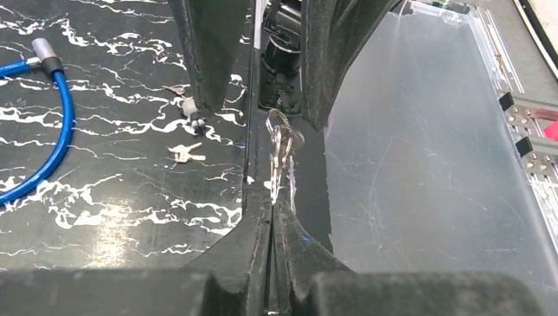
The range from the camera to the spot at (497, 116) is 73.2 centimeters.
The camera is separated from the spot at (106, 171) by 47.0 centimeters.
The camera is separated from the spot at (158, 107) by 53.8 centimeters.
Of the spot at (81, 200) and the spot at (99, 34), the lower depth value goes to the spot at (81, 200).
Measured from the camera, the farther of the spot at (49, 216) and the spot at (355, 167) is the spot at (355, 167).
